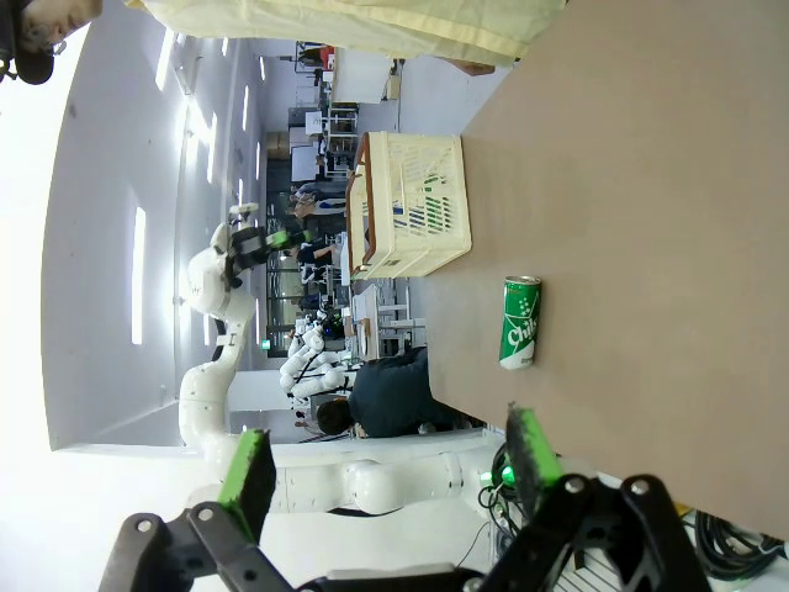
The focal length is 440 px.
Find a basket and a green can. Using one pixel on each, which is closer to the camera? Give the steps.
Basket: pixel (407, 206), depth ≈ 85.0 cm
Green can: pixel (522, 290), depth ≈ 60.9 cm
Comparison: 60.9 < 85.0
Closer to the camera: green can
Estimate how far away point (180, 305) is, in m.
3.717
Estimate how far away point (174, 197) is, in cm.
358.6
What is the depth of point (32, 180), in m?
1.705
